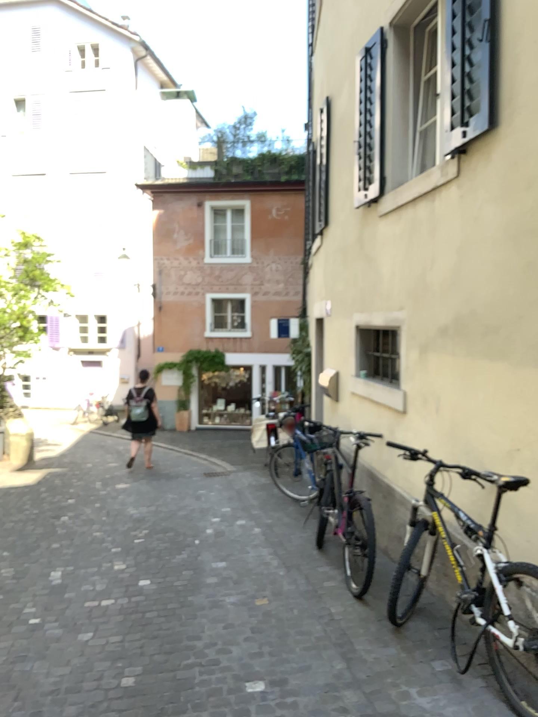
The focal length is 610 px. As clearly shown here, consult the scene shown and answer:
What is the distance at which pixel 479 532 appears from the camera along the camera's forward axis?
293 cm

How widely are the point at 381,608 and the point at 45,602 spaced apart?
87.5 inches

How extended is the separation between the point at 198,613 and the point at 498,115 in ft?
11.0

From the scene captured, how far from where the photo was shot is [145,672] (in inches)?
122

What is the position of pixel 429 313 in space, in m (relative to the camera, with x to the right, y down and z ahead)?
(1.05, -0.28, 4.01)

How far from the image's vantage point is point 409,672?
117 inches

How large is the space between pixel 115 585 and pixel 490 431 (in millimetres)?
2805

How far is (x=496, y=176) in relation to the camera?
3162 millimetres

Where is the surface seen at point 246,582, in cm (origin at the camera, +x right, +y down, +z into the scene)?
(-17, 160, 428)

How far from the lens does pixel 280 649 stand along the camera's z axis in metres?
3.27

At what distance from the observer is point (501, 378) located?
3.11m

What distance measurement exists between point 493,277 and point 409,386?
1353 mm

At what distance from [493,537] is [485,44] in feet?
8.66

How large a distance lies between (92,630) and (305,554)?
6.00 feet

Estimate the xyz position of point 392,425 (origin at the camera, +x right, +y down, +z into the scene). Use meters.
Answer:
(0.95, 0.54, 4.69)

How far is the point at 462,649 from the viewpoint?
10.2 feet

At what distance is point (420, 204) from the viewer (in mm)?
4129

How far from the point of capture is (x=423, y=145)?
4.53 meters
